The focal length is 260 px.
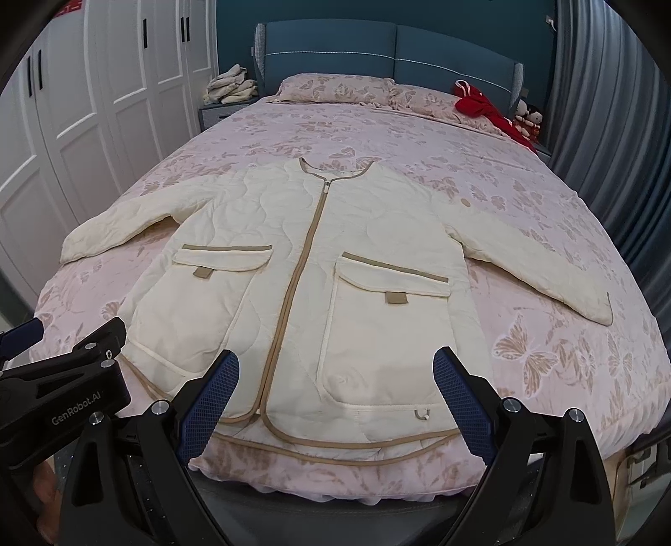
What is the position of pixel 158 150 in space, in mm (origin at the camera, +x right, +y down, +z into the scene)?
(-1130, -844, 1205)

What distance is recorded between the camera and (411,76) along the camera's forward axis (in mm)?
1293

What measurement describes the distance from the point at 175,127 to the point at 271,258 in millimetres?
1704

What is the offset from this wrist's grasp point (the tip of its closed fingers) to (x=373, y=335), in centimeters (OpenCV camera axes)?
(4.1, 2.3, 16.4)

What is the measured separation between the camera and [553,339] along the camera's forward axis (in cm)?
31.2

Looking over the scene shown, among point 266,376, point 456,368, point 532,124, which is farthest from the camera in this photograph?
point 532,124

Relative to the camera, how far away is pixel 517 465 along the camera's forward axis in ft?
0.143

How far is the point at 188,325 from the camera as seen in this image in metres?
0.284

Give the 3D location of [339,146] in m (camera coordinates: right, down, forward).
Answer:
(0.011, -0.429, 0.739)

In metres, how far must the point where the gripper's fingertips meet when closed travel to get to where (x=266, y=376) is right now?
0.163

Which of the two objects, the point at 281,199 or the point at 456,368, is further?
the point at 281,199

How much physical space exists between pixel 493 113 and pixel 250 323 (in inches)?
69.36

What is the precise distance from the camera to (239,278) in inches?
13.45

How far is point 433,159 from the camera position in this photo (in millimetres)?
725

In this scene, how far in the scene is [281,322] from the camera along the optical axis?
0.305 metres

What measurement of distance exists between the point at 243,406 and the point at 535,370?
0.383 meters

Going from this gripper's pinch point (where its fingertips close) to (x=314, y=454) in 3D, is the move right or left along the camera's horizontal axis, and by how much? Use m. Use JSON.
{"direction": "left", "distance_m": 0.023}

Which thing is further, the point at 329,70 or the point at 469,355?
the point at 329,70

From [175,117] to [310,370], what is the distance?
1.902 meters

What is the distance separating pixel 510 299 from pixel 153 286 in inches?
22.23

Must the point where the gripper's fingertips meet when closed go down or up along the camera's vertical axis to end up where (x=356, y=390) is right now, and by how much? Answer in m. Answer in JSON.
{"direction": "down", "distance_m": 0.073}

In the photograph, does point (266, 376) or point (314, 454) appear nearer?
point (314, 454)

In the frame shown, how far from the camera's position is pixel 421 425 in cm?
23.2

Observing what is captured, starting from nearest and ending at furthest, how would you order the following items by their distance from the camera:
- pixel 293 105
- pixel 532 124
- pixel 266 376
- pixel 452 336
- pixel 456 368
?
pixel 456 368
pixel 266 376
pixel 452 336
pixel 293 105
pixel 532 124

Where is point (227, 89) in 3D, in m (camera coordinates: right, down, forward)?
(-0.786, -1.395, 1.372)

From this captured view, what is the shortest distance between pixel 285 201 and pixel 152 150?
140.5cm

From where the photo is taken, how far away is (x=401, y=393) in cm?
24.9
